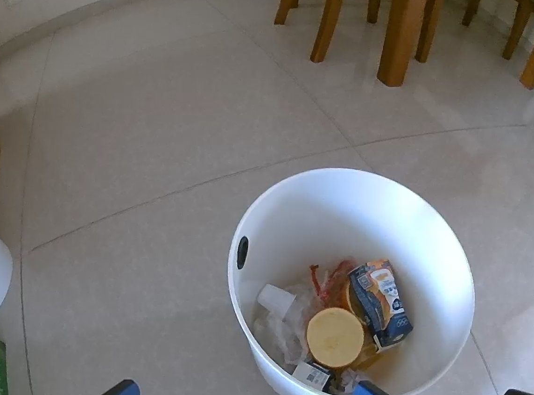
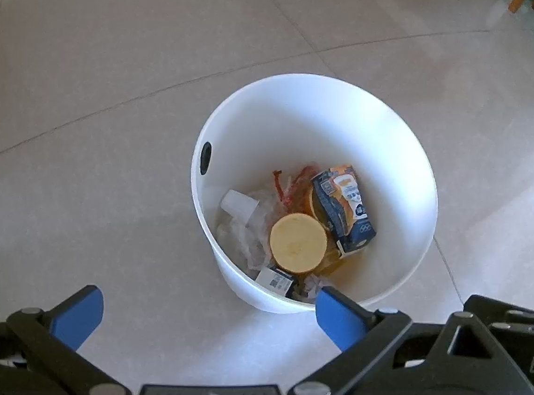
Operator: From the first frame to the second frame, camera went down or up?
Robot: Down.
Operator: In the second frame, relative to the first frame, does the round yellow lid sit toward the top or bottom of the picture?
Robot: Top.
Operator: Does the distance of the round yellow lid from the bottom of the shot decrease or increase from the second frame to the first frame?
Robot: Decrease.
